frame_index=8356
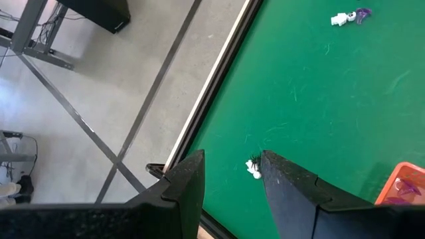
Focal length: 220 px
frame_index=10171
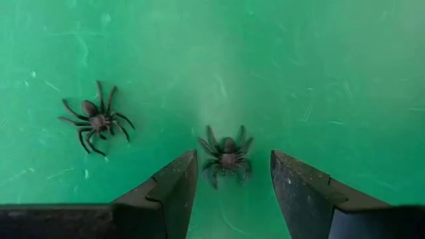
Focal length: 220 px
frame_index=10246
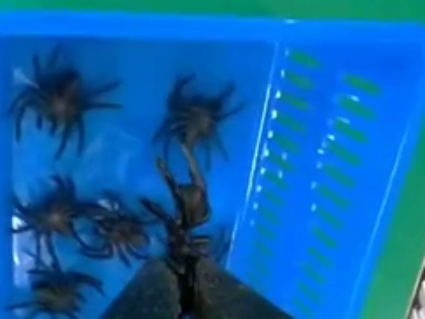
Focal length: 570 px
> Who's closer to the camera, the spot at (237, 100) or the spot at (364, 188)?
the spot at (364, 188)
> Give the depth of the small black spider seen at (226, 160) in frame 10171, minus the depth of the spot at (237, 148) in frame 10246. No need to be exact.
-88 millimetres
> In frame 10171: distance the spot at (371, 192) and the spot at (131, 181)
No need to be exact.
135 millimetres
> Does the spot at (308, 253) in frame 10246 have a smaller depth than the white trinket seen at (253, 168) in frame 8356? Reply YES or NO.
YES
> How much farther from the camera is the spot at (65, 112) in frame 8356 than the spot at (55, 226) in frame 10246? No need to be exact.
2202 millimetres
